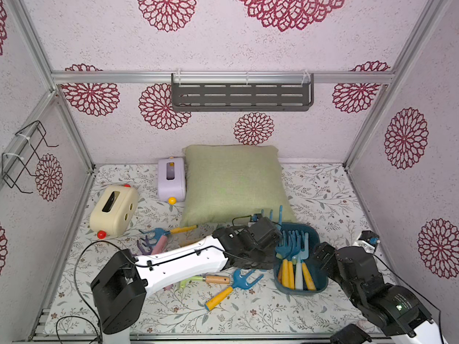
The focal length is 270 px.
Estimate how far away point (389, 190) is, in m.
1.015
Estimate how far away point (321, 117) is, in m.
1.119
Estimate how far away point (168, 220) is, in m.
1.055
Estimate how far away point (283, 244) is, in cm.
96.4
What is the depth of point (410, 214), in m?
0.920
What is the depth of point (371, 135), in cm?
112.3
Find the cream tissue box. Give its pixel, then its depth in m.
(114, 211), 0.959 m
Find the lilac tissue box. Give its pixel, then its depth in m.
(171, 169), 1.085 m
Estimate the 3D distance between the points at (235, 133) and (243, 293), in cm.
64.9
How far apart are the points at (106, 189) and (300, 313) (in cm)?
79.3
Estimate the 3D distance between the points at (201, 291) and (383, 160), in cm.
83.4
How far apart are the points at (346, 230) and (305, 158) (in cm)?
39.6
